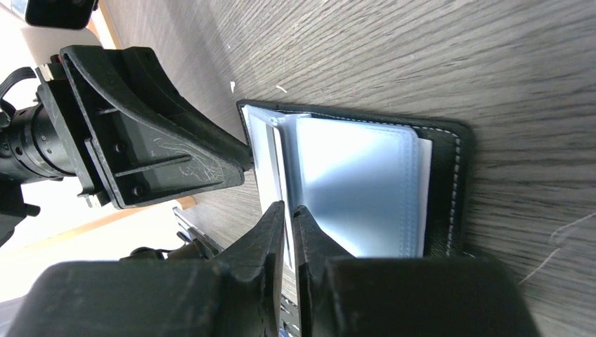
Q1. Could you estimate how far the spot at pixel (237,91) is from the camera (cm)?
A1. 21 cm

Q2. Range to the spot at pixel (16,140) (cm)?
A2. 20 cm

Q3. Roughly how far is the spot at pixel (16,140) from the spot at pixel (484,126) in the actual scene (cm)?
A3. 27 cm

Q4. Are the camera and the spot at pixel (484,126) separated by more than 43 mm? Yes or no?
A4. yes

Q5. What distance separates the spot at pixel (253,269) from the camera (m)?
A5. 0.07 m

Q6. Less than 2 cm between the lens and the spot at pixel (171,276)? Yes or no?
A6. no

